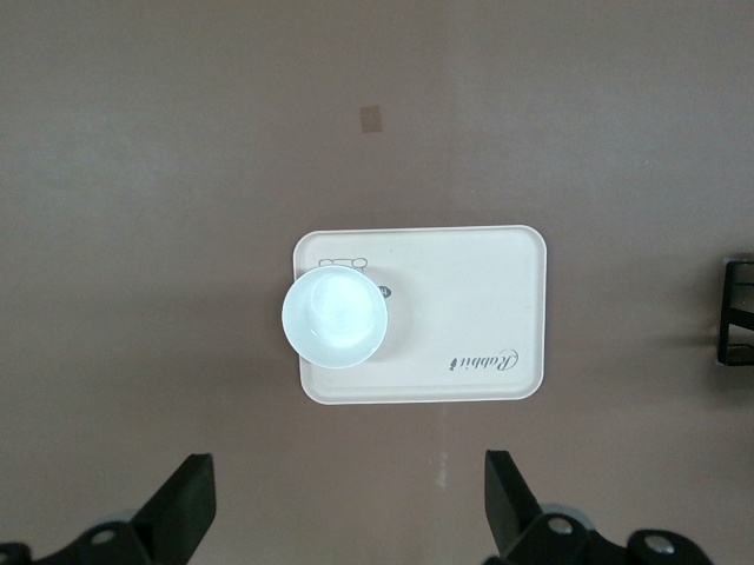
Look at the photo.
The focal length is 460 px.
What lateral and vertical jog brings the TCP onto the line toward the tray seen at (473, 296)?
0.124 meters to the right, 0.016 meters up.
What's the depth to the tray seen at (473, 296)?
About 0.566 meters.
